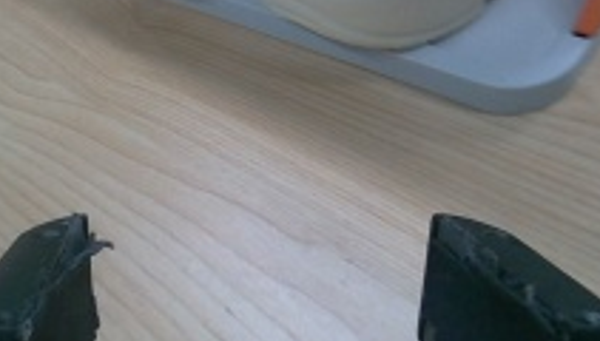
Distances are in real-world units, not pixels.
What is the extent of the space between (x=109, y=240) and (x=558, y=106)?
15.9cm

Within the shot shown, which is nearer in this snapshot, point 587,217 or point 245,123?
point 587,217

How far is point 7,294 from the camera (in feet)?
0.226

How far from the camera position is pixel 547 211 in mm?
197

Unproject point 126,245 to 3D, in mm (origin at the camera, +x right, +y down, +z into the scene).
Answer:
(-62, 27, 215)

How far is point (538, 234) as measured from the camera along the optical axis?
19.3cm

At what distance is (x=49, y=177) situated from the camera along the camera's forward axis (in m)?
0.241

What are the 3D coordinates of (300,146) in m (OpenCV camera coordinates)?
(-0.001, -0.008, 0.229)

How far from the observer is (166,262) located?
0.681ft

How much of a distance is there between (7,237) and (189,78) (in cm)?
9.9

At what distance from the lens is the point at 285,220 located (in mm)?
210

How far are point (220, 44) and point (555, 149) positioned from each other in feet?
0.452

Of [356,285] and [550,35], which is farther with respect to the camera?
[550,35]

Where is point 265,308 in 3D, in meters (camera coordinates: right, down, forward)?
(-0.011, 0.043, 0.192)

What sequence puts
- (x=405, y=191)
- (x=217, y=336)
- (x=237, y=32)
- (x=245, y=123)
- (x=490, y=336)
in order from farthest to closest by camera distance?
(x=237, y=32)
(x=245, y=123)
(x=405, y=191)
(x=217, y=336)
(x=490, y=336)

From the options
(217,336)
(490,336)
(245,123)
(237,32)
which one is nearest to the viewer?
(490,336)

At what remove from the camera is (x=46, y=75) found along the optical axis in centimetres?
28.0

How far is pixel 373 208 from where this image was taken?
0.207 metres

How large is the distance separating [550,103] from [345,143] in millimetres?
67

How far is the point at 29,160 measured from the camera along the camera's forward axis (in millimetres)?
249

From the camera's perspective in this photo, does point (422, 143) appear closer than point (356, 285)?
No

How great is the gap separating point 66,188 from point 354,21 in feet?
0.409

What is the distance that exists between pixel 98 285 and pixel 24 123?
9.8cm
